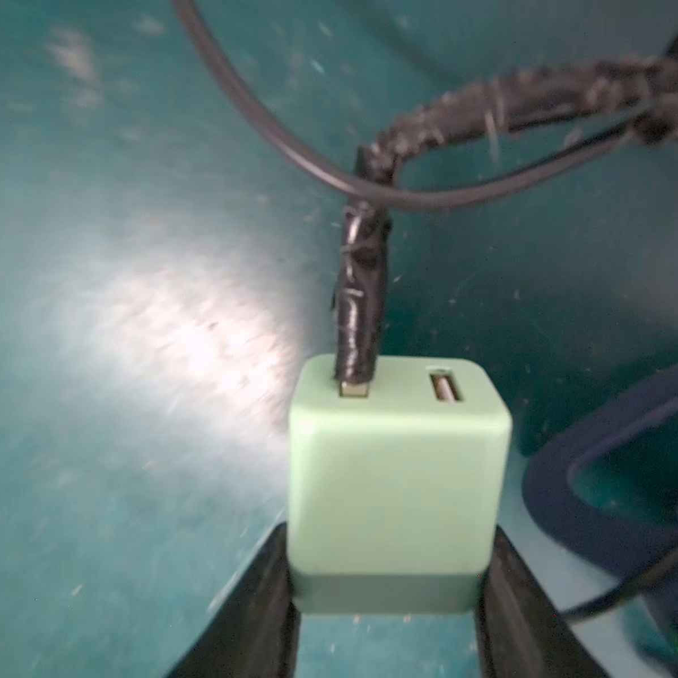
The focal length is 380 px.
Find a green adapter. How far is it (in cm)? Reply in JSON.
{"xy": [398, 455], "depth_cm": 6.9}
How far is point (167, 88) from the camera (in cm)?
9.0
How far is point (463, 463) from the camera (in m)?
0.070
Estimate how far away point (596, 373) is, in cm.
11.9
